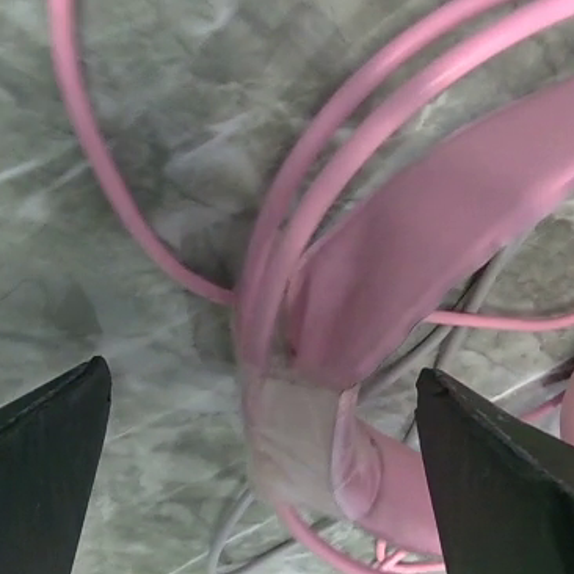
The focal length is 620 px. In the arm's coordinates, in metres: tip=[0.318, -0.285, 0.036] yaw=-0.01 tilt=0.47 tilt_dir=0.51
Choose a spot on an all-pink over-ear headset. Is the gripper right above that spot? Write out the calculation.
All-pink over-ear headset: at (325, 308)
Spot straight below the gripper: (262, 377)
Gap right in the image ≈ 0.016 m
Gap up in the image ≈ 0.017 m
Image right, in the arm's axes = (cos(yaw), sin(yaw)) = (cos(-0.01), sin(-0.01)) = (1.000, -0.010)
Image up, in the arm's axes = (-sin(yaw), cos(yaw)) = (0.010, 1.000)
Move = gap right × image right + gap up × image up = 0.016 × (1.000, -0.010) + 0.017 × (0.010, 1.000) = (0.016, 0.017) m
Goal = tip + move = (0.318, -0.285) + (0.016, 0.017) = (0.334, -0.268) m
Distance to move = √(0.016² + 0.017²) = 0.023 m
Lined up (within 0.02 m)? 0.023 ≥ 0.02, so no
